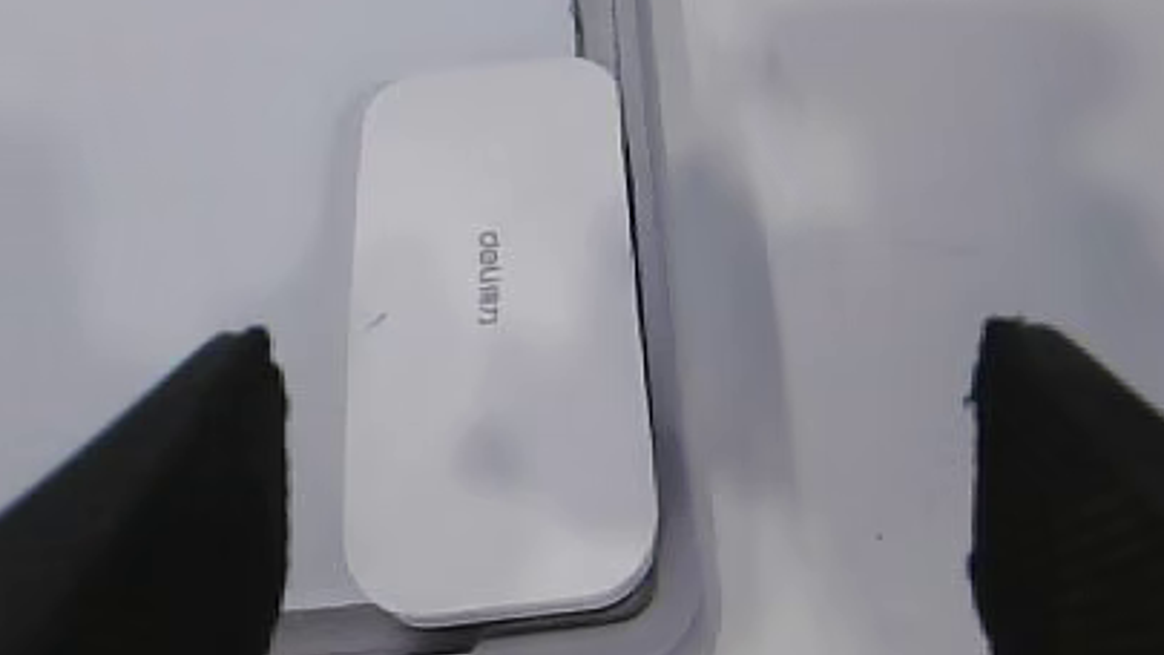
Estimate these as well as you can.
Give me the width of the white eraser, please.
Approx. 6 centimetres.
